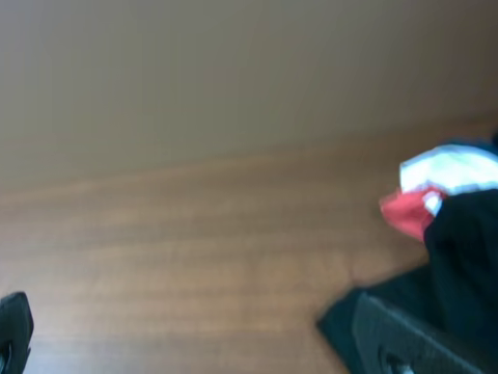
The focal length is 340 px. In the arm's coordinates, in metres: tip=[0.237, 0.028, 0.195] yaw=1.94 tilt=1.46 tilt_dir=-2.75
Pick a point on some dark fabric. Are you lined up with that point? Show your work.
Dark fabric: at (469, 294)
Going straight down, the gripper lands: below the picture
Error right in the picture ≈ 0.188 m
Error up in the picture ≈ 0.131 m
Picture right, in the arm's axes = (cos(yaw), sin(yaw)) = (cos(1.94), sin(1.94)) = (-0.361, 0.933)
Picture up, in the arm's axes = (-sin(yaw), cos(yaw)) = (-0.933, -0.361)
Move = error right × picture right + error up × picture up = 0.188 × (-0.361, 0.933) + 0.131 × (-0.933, -0.361) = (-0.190, 0.128) m
Goal = tip + move = (0.237, 0.028) + (-0.190, 0.128) = (0.047, 0.156) m
Length of the move = √((-0.190)² + 0.128²) = 0.229 m
Lined up (within 0.02 m)? 0.229 ≥ 0.02, so no
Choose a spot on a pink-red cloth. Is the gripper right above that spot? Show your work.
Pink-red cloth: at (405, 206)
Going straight down, the gripper lands: below the picture
Error right in the picture ≈ 0.199 m
Error up in the picture ≈ 0.260 m
Picture right, in the arm's axes = (cos(yaw), sin(yaw)) = (cos(1.94), sin(1.94)) = (-0.361, 0.933)
Picture up, in the arm's axes = (-sin(yaw), cos(yaw)) = (-0.933, -0.361)
Move = error right × picture right + error up × picture up = 0.199 × (-0.361, 0.933) + 0.260 × (-0.933, -0.361) = (-0.314, 0.092) m
Goal = tip + move = (0.237, 0.028) + (-0.314, 0.092) = (-0.077, 0.120) m
Length of the move = √((-0.314)² + 0.092²) = 0.327 m
Lined up (within 0.02 m)? 0.327 ≥ 0.02, so no
